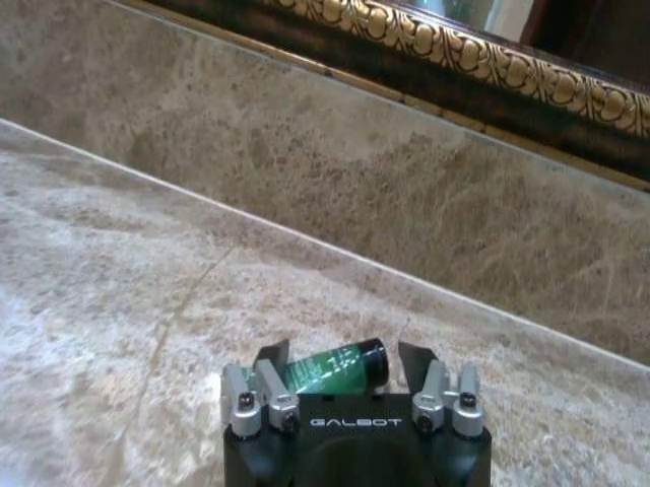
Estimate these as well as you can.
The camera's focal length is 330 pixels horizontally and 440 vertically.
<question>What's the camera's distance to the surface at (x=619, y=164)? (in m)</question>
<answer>Maybe 0.284 m.</answer>
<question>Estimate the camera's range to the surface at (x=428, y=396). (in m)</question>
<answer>The depth is 0.127 m.</answer>
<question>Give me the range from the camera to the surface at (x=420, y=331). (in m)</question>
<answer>0.289 m or so.</answer>
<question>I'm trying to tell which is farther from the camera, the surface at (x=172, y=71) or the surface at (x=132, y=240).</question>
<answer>I think the surface at (x=172, y=71).</answer>
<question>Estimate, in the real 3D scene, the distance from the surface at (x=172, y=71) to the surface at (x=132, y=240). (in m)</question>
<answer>0.136 m</answer>
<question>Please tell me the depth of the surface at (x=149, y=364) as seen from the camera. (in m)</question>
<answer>I'd estimate 0.198 m.</answer>
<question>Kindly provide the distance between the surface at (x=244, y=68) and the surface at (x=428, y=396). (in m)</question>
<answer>Somewhere around 0.279 m.</answer>
